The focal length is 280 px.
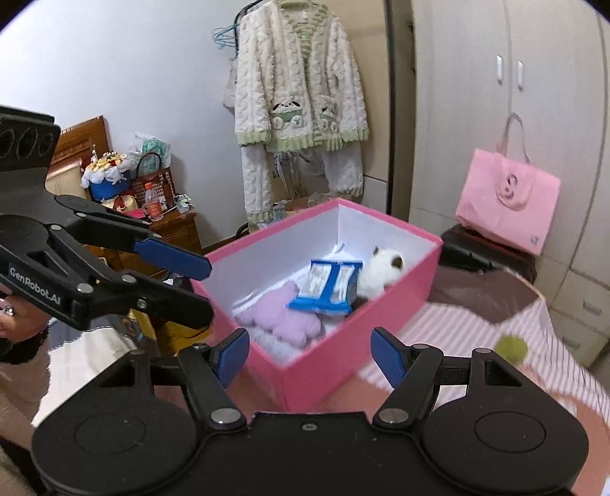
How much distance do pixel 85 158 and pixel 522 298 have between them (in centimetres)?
160.7

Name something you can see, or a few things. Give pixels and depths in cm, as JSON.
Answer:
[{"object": "pink box", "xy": [385, 301], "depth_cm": 29.5}, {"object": "green ball", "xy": [511, 349], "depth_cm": 28.7}, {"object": "knitted cardigan", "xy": [297, 95], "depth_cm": 89.1}, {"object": "pink tote bag", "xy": [507, 202], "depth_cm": 68.7}, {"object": "lilac soft toy", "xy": [284, 315], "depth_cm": 36.7}, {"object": "white plush", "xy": [379, 267], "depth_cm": 38.7}]

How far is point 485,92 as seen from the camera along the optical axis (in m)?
0.652

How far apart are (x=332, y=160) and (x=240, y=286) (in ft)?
3.227

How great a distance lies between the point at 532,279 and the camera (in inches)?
26.50

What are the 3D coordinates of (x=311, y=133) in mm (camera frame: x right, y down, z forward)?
(5, -500, 979)

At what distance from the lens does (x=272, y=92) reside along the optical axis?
0.858 meters

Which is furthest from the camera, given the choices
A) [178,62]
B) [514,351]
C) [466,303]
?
[178,62]

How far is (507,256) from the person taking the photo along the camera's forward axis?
2.333 ft

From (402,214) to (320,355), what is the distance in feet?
3.942

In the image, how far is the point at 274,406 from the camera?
0.287m

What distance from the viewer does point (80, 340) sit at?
63.5 centimetres

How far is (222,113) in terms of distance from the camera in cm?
132.6

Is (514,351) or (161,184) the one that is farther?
(161,184)

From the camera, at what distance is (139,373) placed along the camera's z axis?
6.9cm

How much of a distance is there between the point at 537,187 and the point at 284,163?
1278mm

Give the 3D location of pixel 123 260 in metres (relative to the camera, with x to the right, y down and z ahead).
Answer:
(-0.775, -0.035, 1.004)

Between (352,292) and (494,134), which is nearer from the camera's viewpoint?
(352,292)
